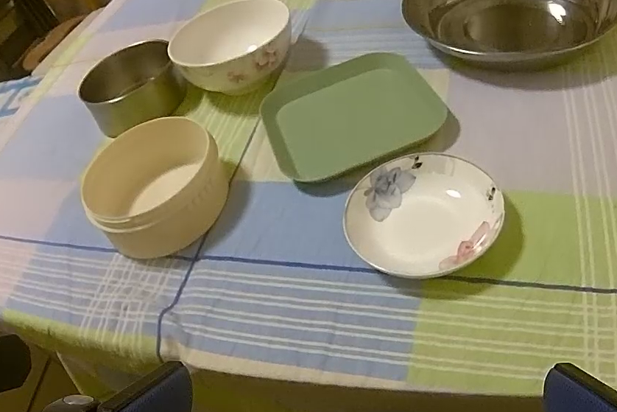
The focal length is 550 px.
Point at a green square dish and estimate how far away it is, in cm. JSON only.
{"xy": [333, 119], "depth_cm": 45.6}
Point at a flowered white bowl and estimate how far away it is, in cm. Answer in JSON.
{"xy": [424, 213], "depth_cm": 37.1}
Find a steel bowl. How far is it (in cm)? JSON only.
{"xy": [506, 9], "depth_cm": 51.4}
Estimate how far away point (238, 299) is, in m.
0.361
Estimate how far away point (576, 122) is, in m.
0.400
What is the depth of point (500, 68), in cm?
45.2
